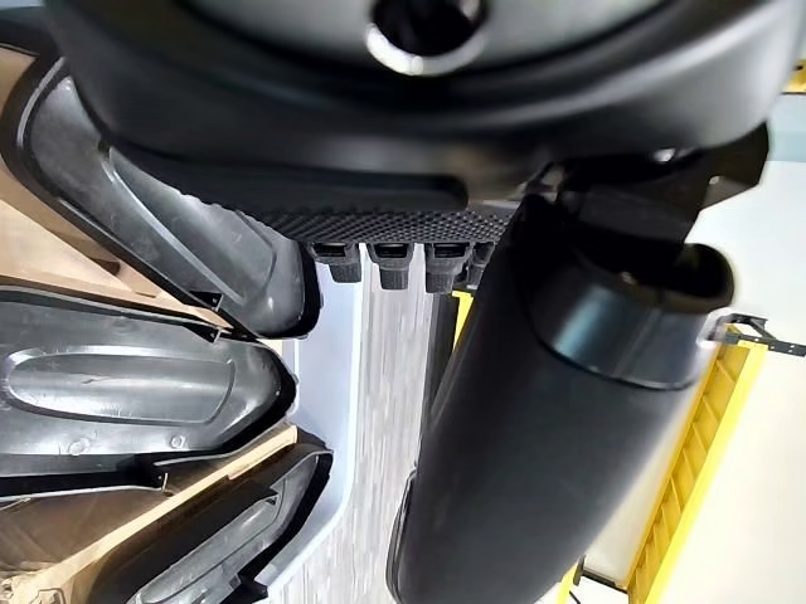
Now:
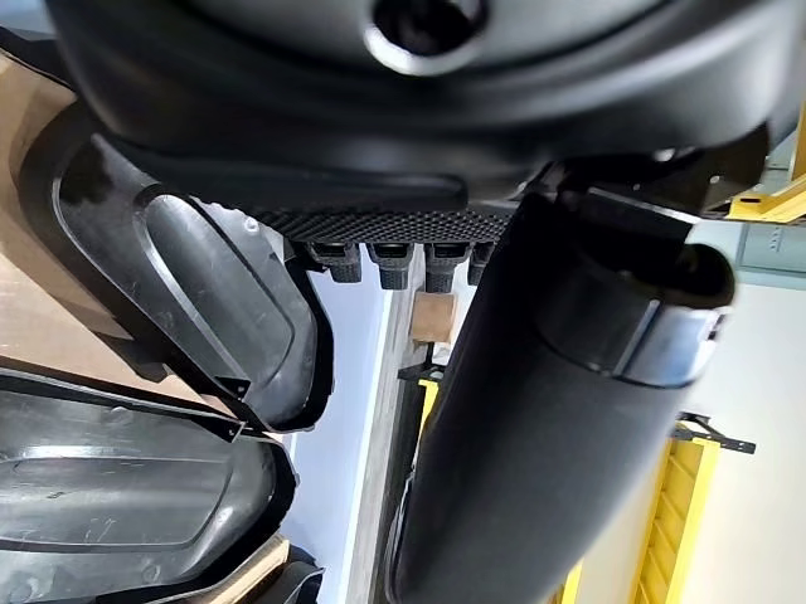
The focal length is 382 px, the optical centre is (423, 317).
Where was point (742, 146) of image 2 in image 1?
on the gripper
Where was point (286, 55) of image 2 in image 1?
on the gripper
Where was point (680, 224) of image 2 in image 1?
on the gripper
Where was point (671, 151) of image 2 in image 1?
on the gripper
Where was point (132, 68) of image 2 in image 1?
on the gripper
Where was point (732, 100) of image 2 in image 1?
on the gripper
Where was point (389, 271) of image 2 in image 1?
on the gripper
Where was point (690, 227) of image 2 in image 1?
on the gripper
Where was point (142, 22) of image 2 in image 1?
on the gripper
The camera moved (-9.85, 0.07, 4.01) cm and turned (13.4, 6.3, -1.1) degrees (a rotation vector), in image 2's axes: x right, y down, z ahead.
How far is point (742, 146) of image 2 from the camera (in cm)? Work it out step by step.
Same point in image 1: it moves with the camera, so can't triangulate
Depth ~ 5.3 cm
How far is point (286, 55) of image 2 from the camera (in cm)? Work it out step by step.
Same point in image 1: it moves with the camera, so can't triangulate
Depth ~ 4.3 cm
